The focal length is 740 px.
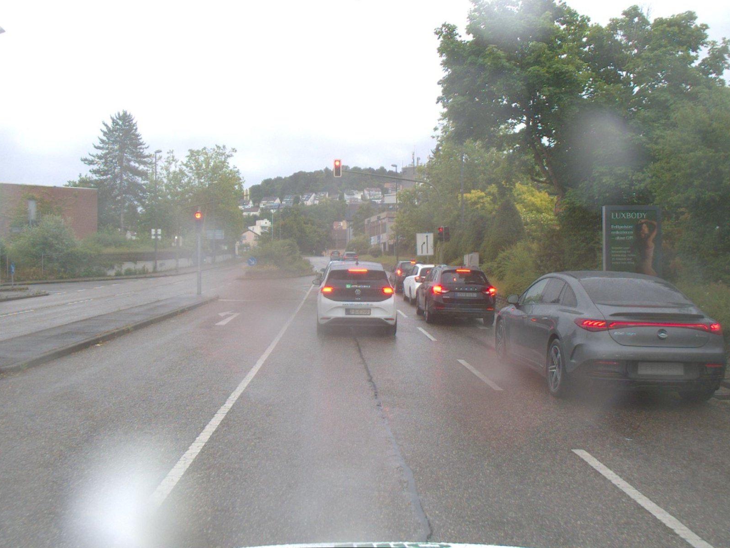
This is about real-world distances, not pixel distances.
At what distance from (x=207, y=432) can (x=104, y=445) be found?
95 centimetres

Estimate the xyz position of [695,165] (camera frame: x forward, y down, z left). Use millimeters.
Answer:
(14478, -2015, -6458)

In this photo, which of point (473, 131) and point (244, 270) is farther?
point (244, 270)

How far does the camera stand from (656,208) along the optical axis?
1809 cm

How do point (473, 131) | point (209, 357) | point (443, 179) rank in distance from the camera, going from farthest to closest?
point (443, 179) > point (473, 131) > point (209, 357)

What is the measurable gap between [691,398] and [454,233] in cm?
3829

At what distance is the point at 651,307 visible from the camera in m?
8.37

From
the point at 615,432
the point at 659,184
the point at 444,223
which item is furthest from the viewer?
the point at 444,223

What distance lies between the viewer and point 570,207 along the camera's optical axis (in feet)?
72.3

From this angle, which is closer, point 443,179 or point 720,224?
point 720,224

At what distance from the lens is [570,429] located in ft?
23.7

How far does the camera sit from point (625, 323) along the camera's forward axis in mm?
8186

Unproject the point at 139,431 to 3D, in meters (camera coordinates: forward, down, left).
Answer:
(6.85, 1.40, 2.11)

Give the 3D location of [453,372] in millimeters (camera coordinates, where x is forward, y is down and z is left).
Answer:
(10863, 1385, -1307)

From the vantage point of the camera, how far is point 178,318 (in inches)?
774

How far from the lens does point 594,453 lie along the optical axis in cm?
620

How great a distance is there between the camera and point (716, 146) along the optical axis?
1491 centimetres

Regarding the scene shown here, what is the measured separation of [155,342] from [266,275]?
34.7 m

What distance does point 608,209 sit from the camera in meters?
18.1

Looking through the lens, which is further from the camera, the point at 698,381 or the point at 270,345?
the point at 270,345

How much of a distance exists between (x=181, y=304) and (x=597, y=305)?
16.9m

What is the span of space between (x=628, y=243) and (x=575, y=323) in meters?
10.2

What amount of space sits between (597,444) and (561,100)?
1577 cm
